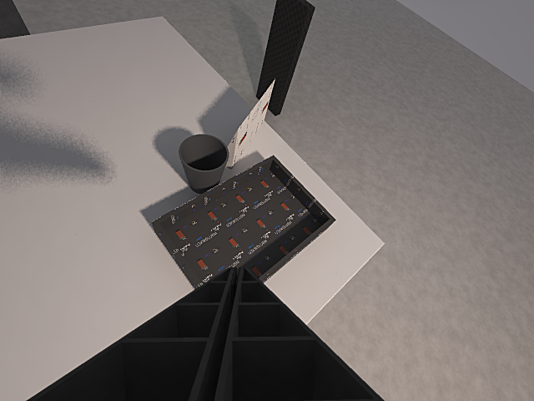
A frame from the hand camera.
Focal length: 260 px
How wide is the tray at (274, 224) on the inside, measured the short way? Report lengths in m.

0.143

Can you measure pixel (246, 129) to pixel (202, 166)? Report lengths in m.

0.099

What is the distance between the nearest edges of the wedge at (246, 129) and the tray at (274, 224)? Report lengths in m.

0.033

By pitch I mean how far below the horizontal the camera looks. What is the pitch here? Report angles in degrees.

57

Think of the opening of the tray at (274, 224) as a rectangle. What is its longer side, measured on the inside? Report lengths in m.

0.217

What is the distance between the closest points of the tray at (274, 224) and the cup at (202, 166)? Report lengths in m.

0.006

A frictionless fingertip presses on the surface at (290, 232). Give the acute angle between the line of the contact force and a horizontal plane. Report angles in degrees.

90

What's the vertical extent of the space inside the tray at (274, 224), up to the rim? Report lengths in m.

0.030

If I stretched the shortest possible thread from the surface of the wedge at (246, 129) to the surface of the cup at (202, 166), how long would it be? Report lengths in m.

0.018

